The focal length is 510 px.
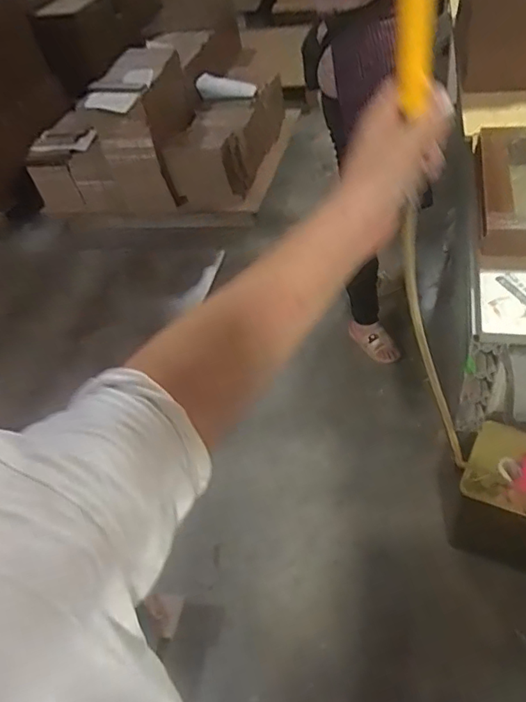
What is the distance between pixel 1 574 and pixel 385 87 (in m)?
0.389

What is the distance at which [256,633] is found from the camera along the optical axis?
1.308m

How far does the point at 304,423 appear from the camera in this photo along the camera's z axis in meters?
1.771

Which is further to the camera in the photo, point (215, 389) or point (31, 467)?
point (215, 389)

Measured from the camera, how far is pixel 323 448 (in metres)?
1.700

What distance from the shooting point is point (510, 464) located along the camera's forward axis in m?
1.147

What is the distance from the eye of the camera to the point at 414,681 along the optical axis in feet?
3.557

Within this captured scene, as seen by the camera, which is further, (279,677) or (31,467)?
(279,677)

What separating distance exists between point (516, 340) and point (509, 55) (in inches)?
31.46

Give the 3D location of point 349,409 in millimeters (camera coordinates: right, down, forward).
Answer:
(323, 231, 1788)

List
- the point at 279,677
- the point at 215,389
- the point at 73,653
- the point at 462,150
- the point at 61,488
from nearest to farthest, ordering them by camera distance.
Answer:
the point at 73,653 → the point at 61,488 → the point at 215,389 → the point at 279,677 → the point at 462,150

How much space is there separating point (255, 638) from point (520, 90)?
151.9 centimetres

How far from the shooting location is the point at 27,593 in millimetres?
189

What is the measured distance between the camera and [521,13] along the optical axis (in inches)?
43.59

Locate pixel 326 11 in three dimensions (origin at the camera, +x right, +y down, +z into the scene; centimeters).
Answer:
(17.0, -77.0, 133.3)

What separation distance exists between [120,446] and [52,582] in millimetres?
86

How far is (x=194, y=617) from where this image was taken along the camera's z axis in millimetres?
1355

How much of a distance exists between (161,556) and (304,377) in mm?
1596

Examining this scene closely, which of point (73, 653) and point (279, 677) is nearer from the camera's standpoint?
point (73, 653)

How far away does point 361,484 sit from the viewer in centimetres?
158.3

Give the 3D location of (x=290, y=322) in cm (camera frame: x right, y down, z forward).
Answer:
(2.4, -1.5, 38.9)

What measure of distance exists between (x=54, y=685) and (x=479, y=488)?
115.1 cm

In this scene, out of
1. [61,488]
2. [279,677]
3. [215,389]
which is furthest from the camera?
[279,677]
